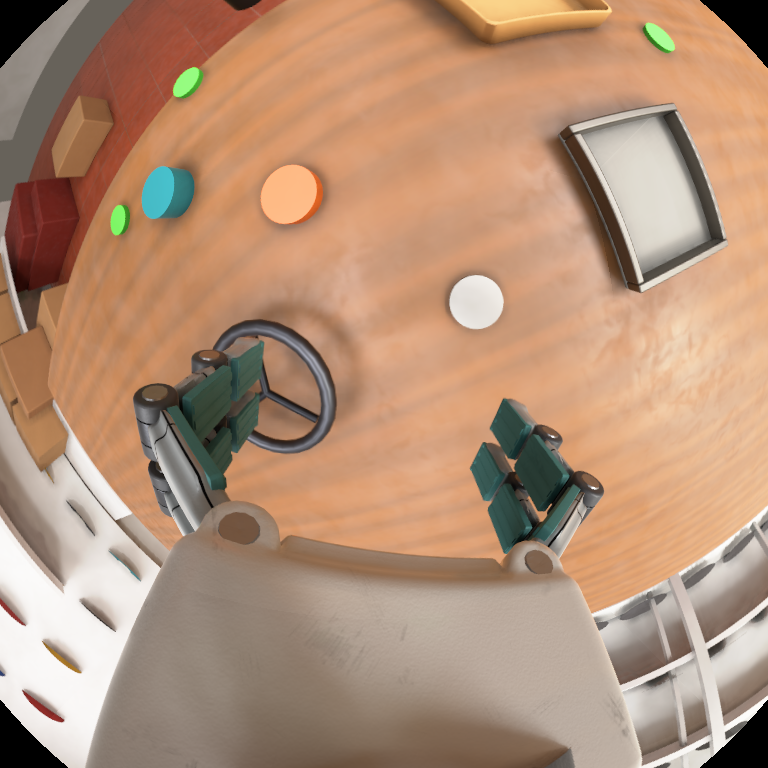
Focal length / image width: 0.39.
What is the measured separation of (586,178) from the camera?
0.523 ft

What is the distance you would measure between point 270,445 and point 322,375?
0.332 feet

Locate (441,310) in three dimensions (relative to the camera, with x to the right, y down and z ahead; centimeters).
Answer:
(4.7, -6.1, 23.9)

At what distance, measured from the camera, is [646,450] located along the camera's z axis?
0.256 meters

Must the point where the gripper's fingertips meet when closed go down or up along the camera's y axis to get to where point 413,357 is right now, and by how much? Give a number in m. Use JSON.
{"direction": "up", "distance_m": 0.037}

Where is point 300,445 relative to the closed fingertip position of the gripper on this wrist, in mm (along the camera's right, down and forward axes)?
(-74, 43, 117)

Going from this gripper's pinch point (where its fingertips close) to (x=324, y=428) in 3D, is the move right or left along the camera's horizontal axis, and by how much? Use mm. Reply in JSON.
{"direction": "left", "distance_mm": 48}

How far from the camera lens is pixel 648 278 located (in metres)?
0.169

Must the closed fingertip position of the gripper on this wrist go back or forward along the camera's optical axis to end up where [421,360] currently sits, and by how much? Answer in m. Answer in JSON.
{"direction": "forward", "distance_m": 0.112}

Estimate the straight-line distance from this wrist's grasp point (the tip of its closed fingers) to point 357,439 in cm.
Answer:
16.8

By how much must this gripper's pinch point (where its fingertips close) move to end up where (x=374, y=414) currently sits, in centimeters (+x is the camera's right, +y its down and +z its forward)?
(-0.6, 1.6, 14.4)

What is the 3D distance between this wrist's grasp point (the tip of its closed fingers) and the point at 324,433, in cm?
12.1

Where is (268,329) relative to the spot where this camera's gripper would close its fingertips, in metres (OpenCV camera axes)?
(-0.087, -0.057, 0.072)

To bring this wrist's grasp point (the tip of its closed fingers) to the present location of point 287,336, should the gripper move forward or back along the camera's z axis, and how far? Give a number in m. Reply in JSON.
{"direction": "forward", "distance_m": 0.072}

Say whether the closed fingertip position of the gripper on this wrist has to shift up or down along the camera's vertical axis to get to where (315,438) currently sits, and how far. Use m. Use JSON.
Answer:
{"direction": "down", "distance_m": 0.034}

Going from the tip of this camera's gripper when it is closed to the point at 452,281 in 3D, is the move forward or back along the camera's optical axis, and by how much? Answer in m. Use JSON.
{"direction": "forward", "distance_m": 0.079}

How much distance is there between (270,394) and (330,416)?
2.29 inches

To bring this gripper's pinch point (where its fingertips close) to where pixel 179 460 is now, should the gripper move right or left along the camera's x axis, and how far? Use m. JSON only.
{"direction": "left", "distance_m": 0.045}

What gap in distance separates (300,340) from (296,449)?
10.6cm

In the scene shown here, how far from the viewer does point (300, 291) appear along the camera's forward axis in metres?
0.251
